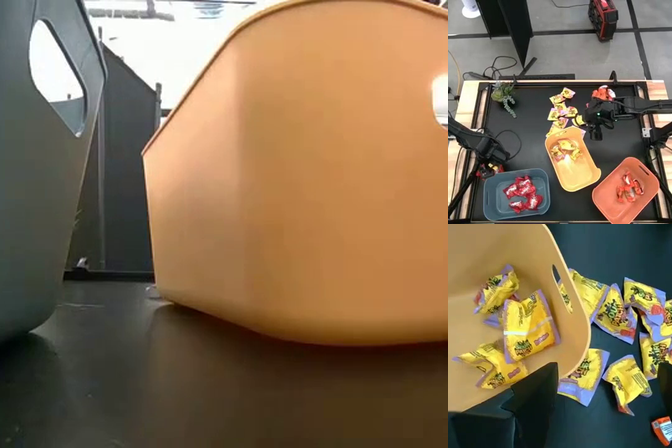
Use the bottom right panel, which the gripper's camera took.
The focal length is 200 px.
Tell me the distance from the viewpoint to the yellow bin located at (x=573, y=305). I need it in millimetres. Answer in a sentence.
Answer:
It's about 209 millimetres away.
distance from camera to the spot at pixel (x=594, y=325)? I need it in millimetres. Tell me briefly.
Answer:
Roughly 312 millimetres from the viewpoint.
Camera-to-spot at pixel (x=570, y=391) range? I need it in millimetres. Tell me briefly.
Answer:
Close to 279 millimetres.
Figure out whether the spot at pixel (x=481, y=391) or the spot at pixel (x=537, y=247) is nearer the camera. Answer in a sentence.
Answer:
The spot at pixel (x=537, y=247) is the nearer one.
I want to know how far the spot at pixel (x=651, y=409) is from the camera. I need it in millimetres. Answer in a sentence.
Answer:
The camera is 285 millimetres from the spot at pixel (x=651, y=409).
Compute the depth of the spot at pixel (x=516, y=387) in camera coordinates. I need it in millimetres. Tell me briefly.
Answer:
Somewhere near 78 millimetres.
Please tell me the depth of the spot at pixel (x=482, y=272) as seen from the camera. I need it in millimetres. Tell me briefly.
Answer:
Somewhere near 286 millimetres.
